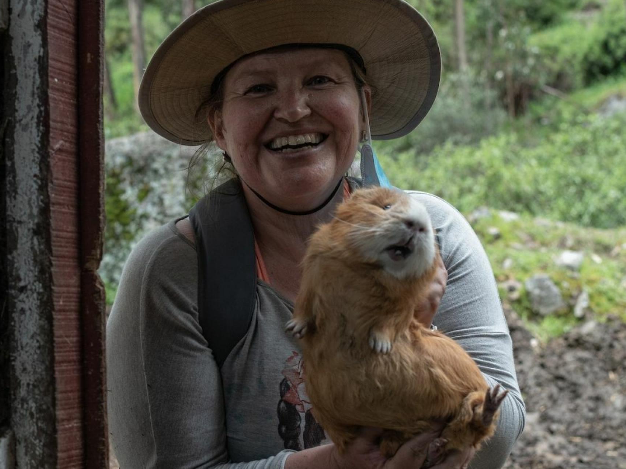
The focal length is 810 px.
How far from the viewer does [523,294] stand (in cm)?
735

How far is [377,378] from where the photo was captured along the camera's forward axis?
1.87 meters

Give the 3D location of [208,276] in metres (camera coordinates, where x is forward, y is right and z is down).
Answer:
(2.36, -0.30, 0.12)

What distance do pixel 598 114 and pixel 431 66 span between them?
59.3 ft

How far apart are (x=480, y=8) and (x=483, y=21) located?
34cm

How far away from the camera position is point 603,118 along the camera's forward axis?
17465mm

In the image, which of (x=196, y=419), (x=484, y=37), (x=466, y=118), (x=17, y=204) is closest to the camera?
(x=17, y=204)

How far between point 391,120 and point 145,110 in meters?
0.90

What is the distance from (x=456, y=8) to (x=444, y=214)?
806 inches

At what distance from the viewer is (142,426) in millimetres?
2307

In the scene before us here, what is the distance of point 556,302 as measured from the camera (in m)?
7.24

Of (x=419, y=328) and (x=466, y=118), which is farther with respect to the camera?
(x=466, y=118)

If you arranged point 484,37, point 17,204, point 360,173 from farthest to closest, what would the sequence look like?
point 484,37 → point 360,173 → point 17,204

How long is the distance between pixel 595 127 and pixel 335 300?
573 inches

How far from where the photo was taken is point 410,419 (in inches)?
75.5

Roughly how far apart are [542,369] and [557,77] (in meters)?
18.4

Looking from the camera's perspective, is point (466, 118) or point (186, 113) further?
point (466, 118)

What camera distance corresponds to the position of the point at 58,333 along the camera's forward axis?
1.82 m

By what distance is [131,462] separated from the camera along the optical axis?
233cm

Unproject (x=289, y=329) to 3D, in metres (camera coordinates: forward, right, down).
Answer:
(1.92, -0.06, 0.22)

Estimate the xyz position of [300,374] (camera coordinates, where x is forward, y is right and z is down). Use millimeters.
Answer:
(2370, -37, 410)

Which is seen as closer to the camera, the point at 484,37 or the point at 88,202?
the point at 88,202

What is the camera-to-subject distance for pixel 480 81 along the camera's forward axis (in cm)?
2155
